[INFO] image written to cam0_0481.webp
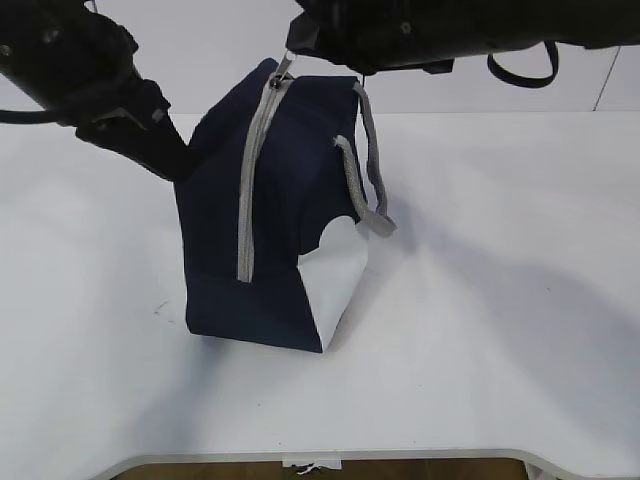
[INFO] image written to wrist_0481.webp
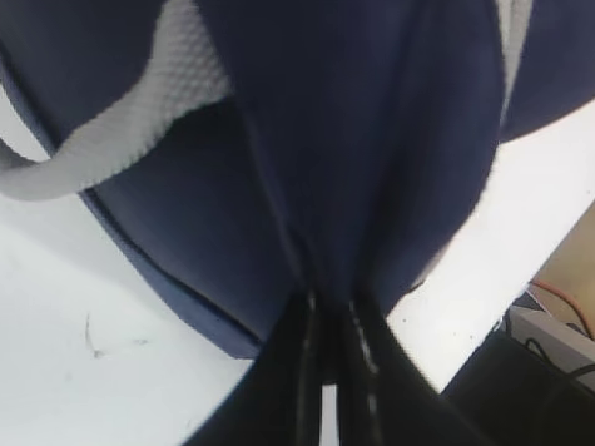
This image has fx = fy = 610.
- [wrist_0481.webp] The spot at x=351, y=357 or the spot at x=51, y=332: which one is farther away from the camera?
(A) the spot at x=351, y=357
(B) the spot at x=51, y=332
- B
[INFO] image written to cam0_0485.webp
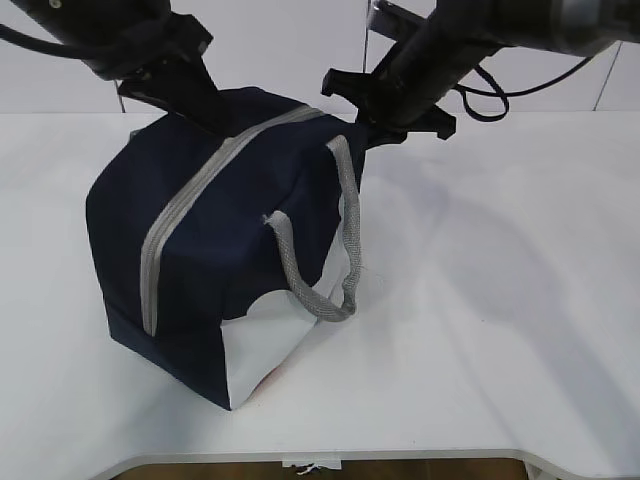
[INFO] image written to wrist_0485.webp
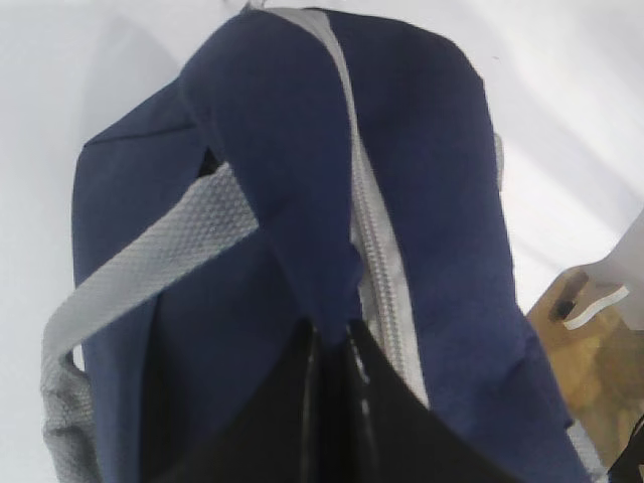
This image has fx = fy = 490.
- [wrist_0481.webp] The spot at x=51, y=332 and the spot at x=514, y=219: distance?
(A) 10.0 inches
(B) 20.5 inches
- A
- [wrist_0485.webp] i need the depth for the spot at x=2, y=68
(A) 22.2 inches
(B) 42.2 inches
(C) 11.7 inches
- C
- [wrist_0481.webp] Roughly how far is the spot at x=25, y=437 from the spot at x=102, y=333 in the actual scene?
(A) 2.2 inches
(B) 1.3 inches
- A
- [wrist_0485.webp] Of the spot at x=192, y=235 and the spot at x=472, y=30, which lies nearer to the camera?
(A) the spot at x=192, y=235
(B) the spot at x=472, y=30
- A
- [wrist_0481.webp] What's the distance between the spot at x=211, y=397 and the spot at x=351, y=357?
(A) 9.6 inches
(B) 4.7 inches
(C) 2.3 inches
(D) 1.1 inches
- A
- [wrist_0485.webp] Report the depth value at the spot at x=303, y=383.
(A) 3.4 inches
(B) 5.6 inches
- A
